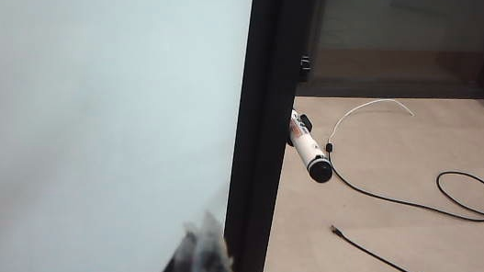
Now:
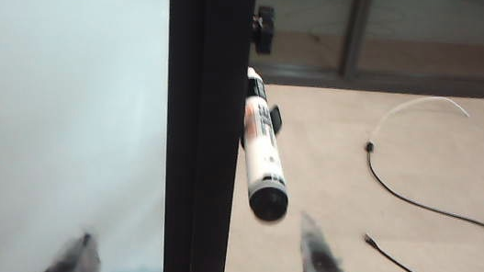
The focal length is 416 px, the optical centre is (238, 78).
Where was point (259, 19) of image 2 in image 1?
[301, 60]
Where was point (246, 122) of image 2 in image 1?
[291, 126]
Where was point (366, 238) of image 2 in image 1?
[333, 229]
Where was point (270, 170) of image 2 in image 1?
[317, 152]
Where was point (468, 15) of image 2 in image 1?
[407, 24]
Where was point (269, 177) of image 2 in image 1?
[319, 156]
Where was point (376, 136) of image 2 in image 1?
[334, 137]
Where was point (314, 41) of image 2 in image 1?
hidden
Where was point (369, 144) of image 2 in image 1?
[329, 145]
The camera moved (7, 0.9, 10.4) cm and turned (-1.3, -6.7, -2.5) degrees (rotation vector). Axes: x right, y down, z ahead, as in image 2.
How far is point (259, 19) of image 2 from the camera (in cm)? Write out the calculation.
Match in image 1: (301, 60)
Lens distortion: small
With the camera's turn undone = (301, 60) rotated by (1.3, 6.7, 2.5) degrees = (353, 54)
Parallax in x = 353 - 259 = 94 px
Pixels from centre = 353 - 238 = 115 px
Depth = (focal length · move right - pixels from centre · move ahead) / parallax = (416 · 7 - 115 · 10.4) / 94 = (2912 - 1196) / 94 = 1716 / 94 = 18.3 cm
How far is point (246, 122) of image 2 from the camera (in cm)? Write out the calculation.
Match in image 1: (291, 126)
Lens distortion: small
With the camera's turn undone = (291, 126) rotated by (1.3, 6.7, 2.5) degrees = (339, 121)
Parallax in x = 339 - 246 = 93 px
Pixels from centre = 339 - 238 = 101 px
Depth = (focal length · move right - pixels from centre · move ahead) / parallax = (416 · 7 - 101 · 10.4) / 93 = (2912 - 1050.4) / 93 = 1861.6 / 93 = 20.0 cm
